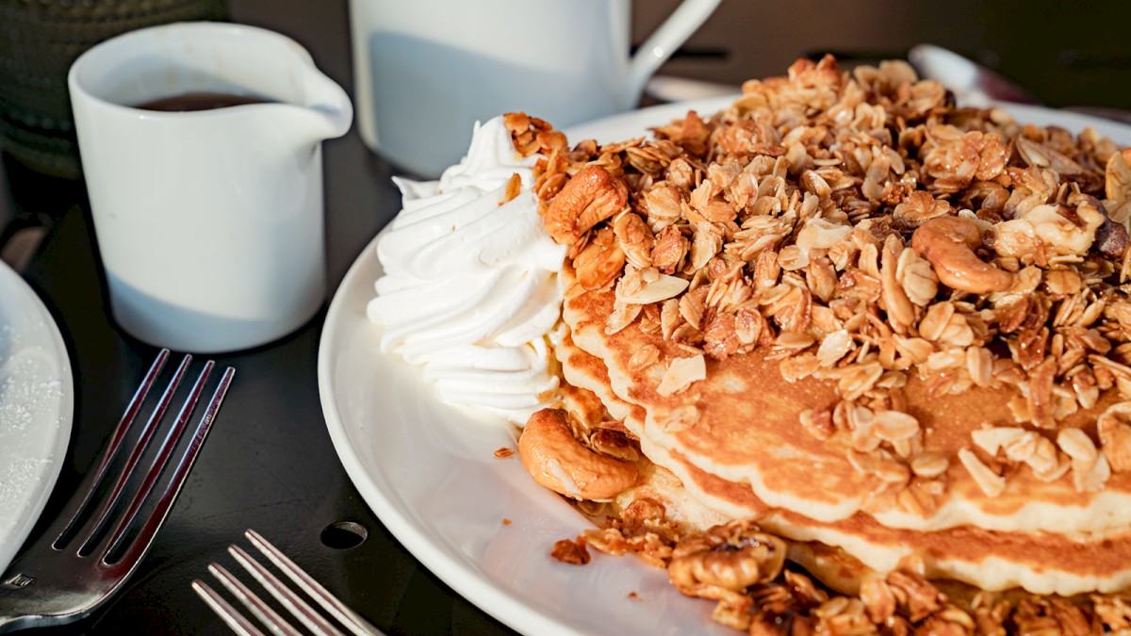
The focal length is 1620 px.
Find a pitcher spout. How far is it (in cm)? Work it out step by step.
Location: (322, 110)
Edge pixels: (320, 140), (323, 74)
Size in pixels = sqrt((323 - 320)^2 + (140 - 74)^2) = 66 px
True size: about 1.4 cm
Depth = focal length * true size / size in pixels = 1620 * 1.4 / 66 = 34.4 cm
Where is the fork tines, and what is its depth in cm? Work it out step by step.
Location: (149, 473)
Edge pixels: (86, 552), (210, 360)
Size in pixels = sqrt((210 - 86)^2 + (552 - 360)^2) = 229 px
True size: about 4.6 cm
Depth = focal length * true size / size in pixels = 1620 * 4.6 / 229 = 32.5 cm
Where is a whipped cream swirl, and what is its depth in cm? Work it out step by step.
Location: (474, 283)
Edge pixels: (476, 127), (483, 410)
Size in pixels = sqrt((483 - 476)^2 + (410 - 127)^2) = 283 px
True size: about 5.9 cm
Depth = focal length * true size / size in pixels = 1620 * 5.9 / 283 = 33.8 cm
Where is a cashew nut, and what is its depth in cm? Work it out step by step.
Location: (569, 461)
Edge pixels: (522, 432), (620, 491)
Size in pixels = sqrt((620 - 522)^2 + (491 - 432)^2) = 114 px
True size: about 2.2 cm
Depth = focal length * true size / size in pixels = 1620 * 2.2 / 114 = 31.3 cm
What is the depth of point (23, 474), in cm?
30.6
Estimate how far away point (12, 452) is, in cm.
31.1
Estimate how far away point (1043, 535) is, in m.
0.291
